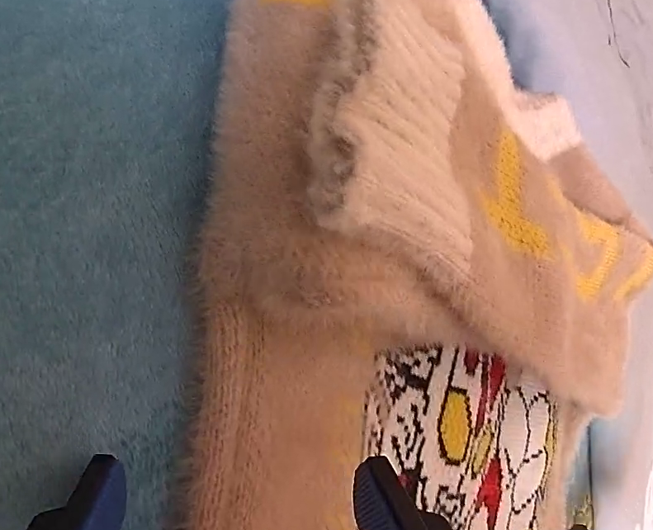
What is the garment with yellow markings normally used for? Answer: It is normally worn on the upper body to keep a person warm.
In this picture, how far from the camera is the fluffy beige sweater at (293, 411)? Answer: Around 6 in.
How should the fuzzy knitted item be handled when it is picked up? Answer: It should be grasped gently by a thick fold of fabric, without pulling on individual fibres, so that the knit does not snag or stretch.
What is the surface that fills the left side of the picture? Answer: It is a soft, teal-blue fabric surface with a short pile.
How far does the ribbed cuff at (392, 139) lie from the point of view of this shot? Answer: I'd say 5 in.
